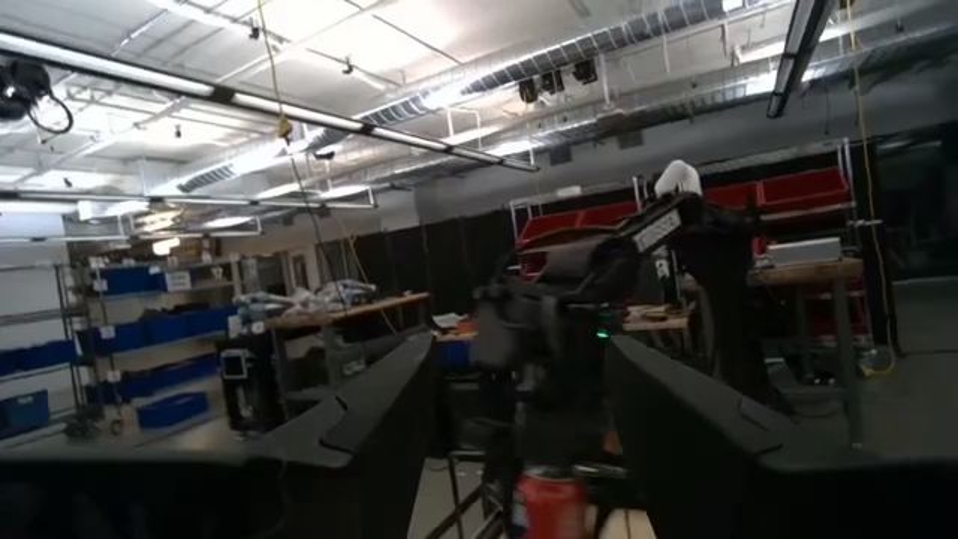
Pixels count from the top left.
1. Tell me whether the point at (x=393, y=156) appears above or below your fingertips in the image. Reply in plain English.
The point at (x=393, y=156) appears above the fingertips in the image.
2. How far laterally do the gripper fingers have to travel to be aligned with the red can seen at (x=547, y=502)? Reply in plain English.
The lateral offset of the red can seen at (x=547, y=502) from the gripper fingertips is 41 millimeters right.
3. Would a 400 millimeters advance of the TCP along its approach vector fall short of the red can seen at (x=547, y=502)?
No
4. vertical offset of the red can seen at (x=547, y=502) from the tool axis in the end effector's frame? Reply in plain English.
In the gripper frame, the vertical correction needed to align with the red can seen at (x=547, y=502) is 249 millimeters down.
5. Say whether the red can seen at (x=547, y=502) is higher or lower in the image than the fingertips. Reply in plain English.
The red can seen at (x=547, y=502) is lower in the image.
